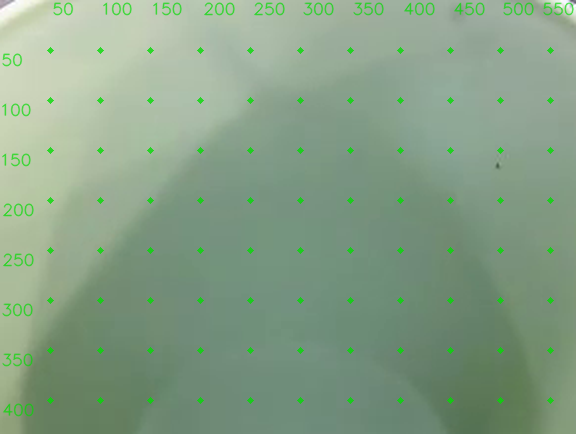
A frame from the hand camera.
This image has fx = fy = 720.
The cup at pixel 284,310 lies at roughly 143mm from the camera.
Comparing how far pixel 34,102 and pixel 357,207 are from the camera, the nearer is pixel 34,102.
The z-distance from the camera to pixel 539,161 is 104mm.
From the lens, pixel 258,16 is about 115mm away.
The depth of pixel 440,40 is 109mm.
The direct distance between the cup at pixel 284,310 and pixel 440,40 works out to 63mm.
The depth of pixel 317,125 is 124mm.
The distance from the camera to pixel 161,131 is 120mm.
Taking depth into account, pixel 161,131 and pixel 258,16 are 25mm apart.
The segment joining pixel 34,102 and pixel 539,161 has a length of 77mm.
